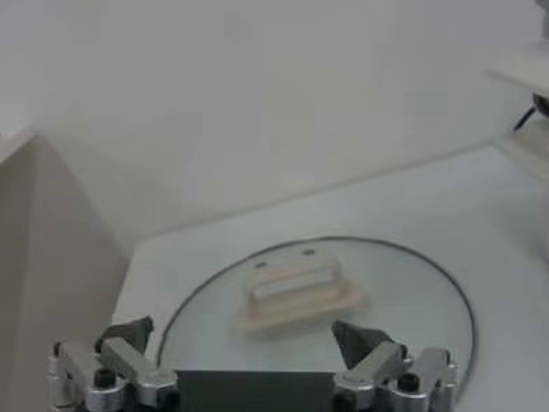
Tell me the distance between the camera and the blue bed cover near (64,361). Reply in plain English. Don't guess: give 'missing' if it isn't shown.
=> missing
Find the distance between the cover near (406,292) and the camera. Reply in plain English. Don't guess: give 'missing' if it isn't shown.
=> 42.9 cm, roughly.
